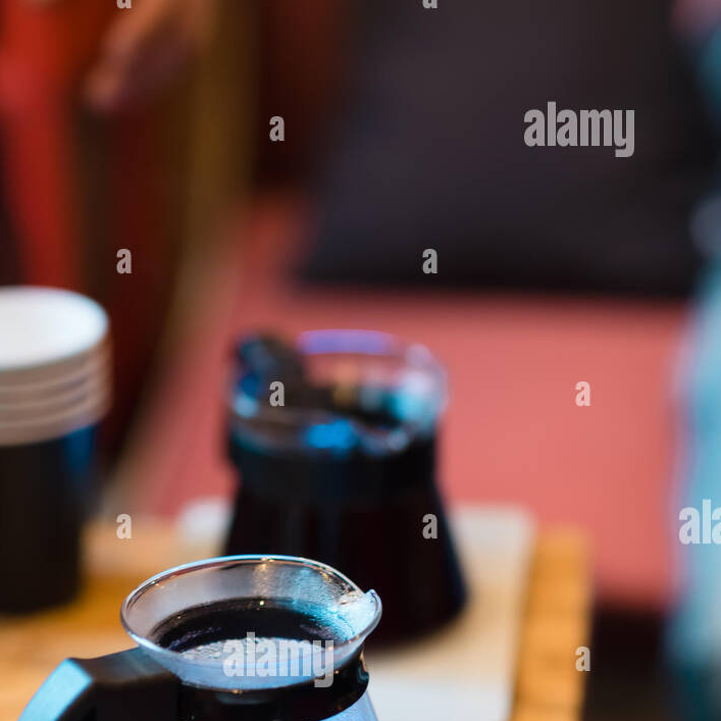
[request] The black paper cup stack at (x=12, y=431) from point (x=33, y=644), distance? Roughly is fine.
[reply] 0.09 m
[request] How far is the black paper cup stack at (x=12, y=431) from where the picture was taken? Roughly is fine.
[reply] 1.02 m
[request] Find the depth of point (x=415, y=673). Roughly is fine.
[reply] 0.97 m
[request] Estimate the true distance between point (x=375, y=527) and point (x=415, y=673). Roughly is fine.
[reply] 0.06 m
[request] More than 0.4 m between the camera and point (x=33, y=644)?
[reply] yes
